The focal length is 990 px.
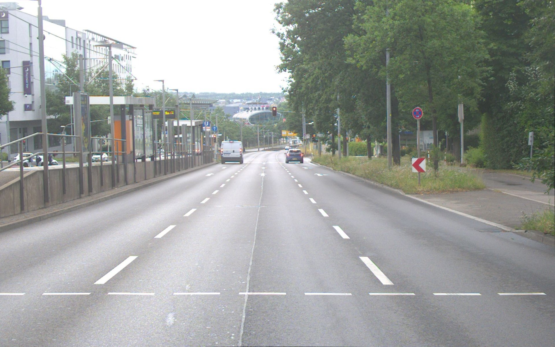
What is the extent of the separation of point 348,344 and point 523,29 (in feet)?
142

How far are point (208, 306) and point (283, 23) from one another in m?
38.9

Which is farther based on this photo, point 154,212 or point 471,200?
point 471,200

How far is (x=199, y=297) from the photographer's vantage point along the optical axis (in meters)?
10.6

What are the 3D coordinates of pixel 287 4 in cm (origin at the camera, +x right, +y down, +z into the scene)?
(54, -778, 4683)

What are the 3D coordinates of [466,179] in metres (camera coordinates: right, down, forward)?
(7.01, 0.34, 36.31)

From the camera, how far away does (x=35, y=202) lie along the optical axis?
75.3 ft

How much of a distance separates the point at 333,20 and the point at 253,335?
36773 millimetres

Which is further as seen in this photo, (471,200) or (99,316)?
(471,200)

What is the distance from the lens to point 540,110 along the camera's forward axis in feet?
155

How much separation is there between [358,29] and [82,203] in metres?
21.3

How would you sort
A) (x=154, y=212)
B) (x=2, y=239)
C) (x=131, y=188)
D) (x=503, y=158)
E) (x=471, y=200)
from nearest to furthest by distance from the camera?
(x=2, y=239) < (x=154, y=212) < (x=471, y=200) < (x=131, y=188) < (x=503, y=158)

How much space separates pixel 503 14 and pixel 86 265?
3946cm

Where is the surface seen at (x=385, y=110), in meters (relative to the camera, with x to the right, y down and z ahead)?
(5.25, -2.82, 47.30)

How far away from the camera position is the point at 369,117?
190 feet

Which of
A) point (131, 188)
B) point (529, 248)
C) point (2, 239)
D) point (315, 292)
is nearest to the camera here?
point (315, 292)

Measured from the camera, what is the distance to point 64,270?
12790 mm

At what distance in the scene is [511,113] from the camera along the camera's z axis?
49.0m

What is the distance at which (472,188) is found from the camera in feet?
115

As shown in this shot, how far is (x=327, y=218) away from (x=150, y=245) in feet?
25.0

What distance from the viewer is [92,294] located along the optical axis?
1077 cm

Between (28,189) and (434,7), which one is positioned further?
(434,7)

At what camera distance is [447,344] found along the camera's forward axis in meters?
7.97
